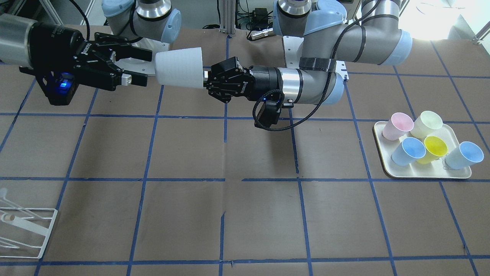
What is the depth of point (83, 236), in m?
0.747
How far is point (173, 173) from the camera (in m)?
0.856
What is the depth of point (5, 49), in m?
0.397
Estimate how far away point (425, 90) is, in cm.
108.9
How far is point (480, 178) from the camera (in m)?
0.898
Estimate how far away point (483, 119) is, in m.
1.025
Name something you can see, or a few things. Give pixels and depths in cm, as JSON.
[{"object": "white wire cup rack", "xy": [24, 232], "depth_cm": 74.4}]
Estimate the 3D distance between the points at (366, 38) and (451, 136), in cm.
69.5
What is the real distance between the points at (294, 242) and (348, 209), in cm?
20.1
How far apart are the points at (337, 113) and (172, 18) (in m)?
0.673
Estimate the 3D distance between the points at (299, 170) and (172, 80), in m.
0.540
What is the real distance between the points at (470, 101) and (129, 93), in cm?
132.7
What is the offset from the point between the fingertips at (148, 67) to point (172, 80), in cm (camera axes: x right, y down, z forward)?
4.4, 2.4, 0.0
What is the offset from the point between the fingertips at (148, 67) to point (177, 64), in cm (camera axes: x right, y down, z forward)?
5.6, 0.0, -1.5
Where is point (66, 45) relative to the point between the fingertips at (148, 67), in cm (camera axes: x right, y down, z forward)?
-10.0, -1.3, -7.6
